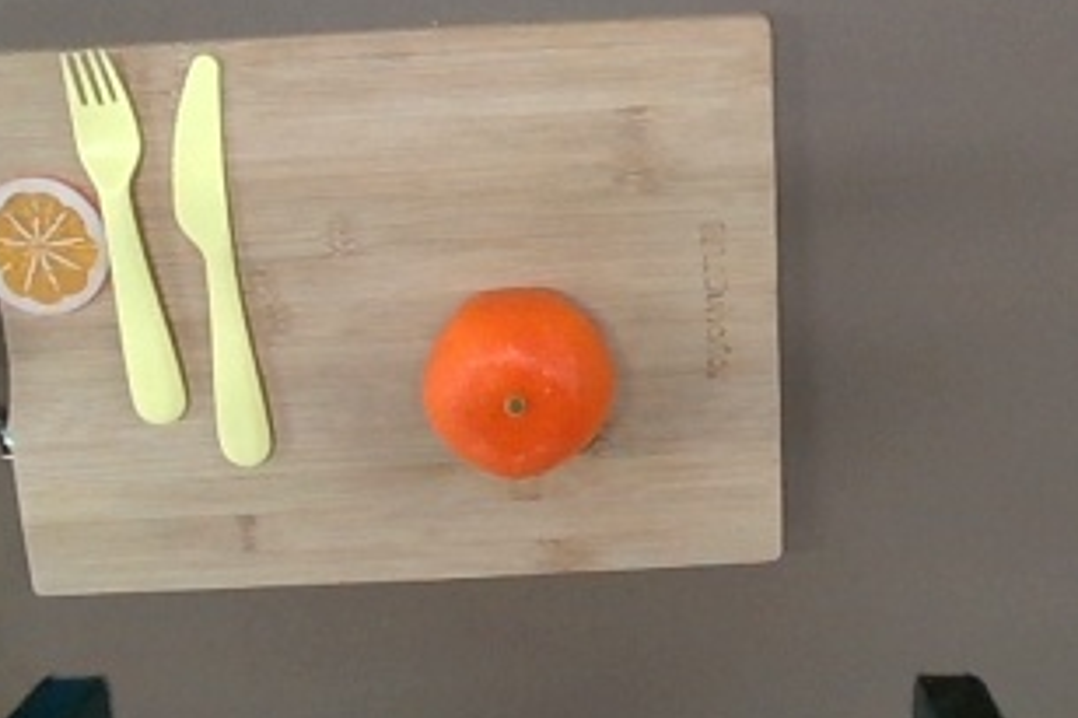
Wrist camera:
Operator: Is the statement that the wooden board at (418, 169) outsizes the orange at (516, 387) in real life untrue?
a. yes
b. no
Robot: b.
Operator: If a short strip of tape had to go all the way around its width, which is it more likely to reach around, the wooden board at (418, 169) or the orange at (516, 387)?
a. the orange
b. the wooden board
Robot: a.
